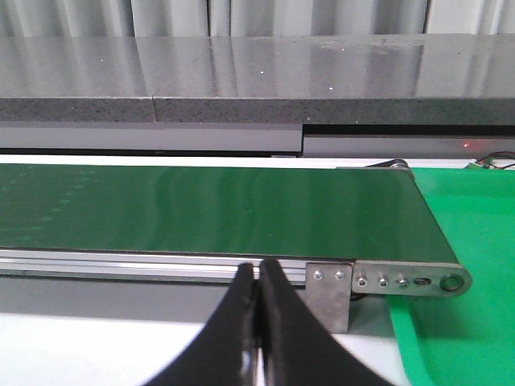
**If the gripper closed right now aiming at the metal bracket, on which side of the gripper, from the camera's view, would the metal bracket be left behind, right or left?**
right

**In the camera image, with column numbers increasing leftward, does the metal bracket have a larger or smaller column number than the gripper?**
smaller

